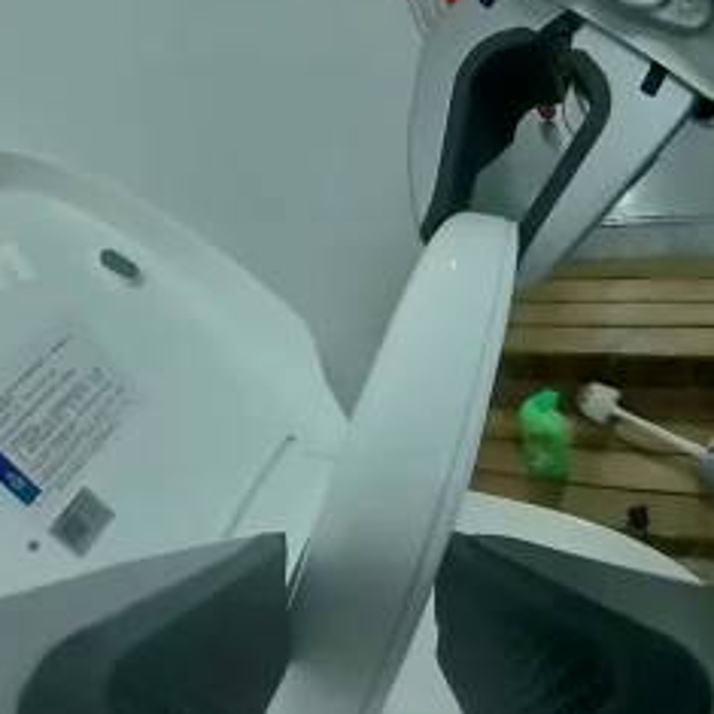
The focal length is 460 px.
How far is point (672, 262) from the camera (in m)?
1.028
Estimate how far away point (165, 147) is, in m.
0.522
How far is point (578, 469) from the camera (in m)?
0.835
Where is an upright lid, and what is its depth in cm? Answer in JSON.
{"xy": [44, 378], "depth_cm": 34.0}
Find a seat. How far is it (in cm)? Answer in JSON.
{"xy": [402, 423], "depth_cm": 9.6}
